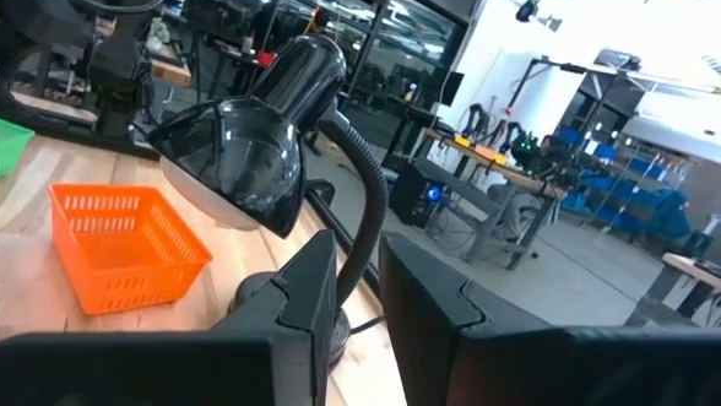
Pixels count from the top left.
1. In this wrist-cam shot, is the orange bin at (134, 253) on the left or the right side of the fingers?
Going by the photo, left.
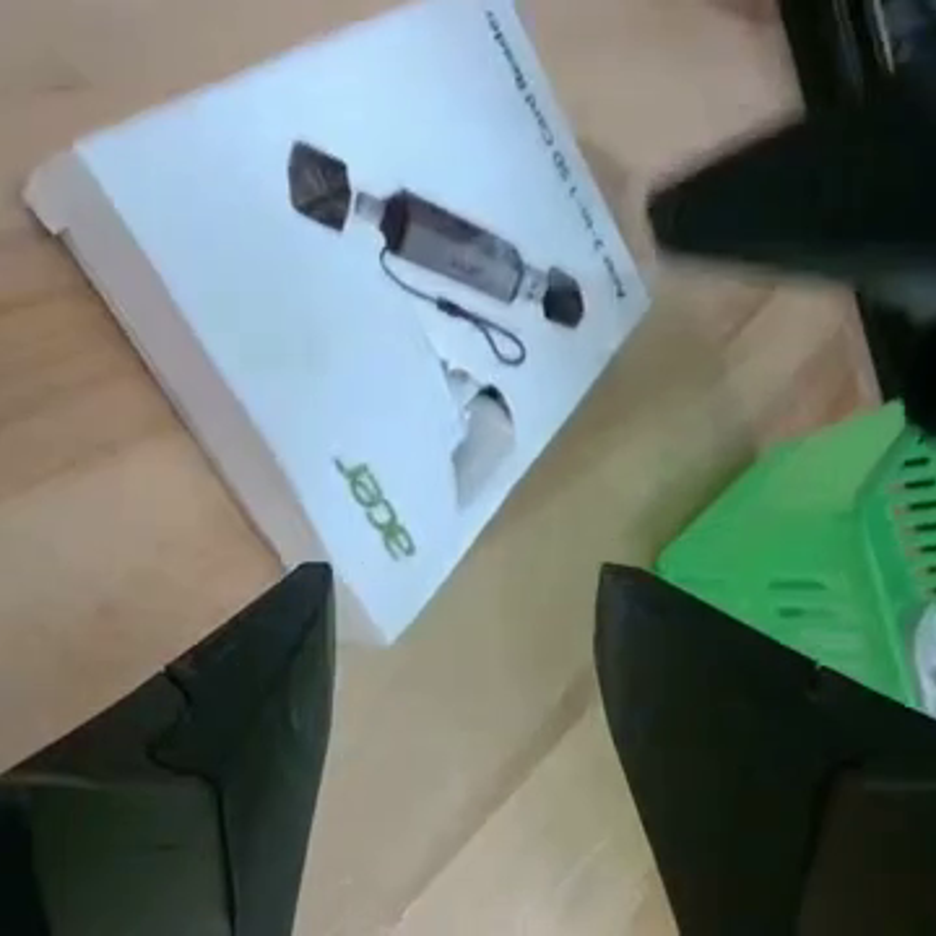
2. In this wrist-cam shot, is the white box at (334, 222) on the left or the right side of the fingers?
Going by the photo, left.
